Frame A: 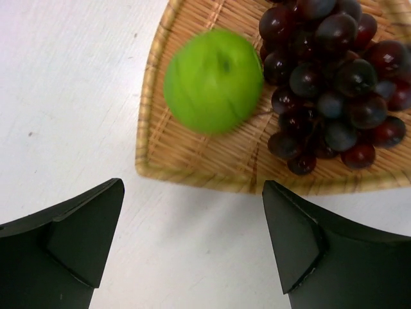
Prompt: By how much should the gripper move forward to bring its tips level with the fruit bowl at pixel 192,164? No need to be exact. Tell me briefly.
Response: The fruit bowl at pixel 192,164 is 5cm ahead.

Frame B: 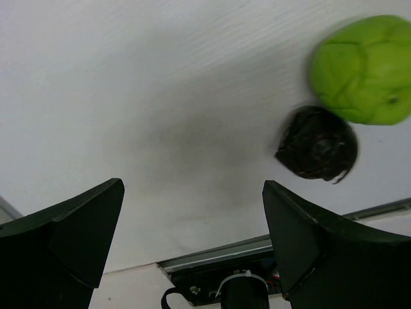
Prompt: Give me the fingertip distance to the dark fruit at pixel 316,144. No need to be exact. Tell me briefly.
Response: Around 10cm, I'd say.

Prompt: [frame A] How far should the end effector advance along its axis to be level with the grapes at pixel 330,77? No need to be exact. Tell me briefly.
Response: 4cm or so.

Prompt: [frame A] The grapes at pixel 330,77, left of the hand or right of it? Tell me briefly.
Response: Right for the grapes at pixel 330,77.

